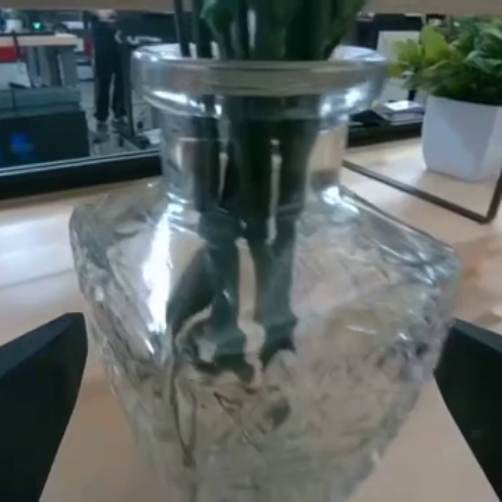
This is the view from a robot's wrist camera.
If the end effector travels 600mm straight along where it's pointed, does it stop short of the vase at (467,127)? No.
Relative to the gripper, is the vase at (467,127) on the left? No.
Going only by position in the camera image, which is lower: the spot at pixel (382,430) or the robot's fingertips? The spot at pixel (382,430).
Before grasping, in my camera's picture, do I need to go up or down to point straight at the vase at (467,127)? Up.
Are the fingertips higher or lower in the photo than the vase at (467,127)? Lower.
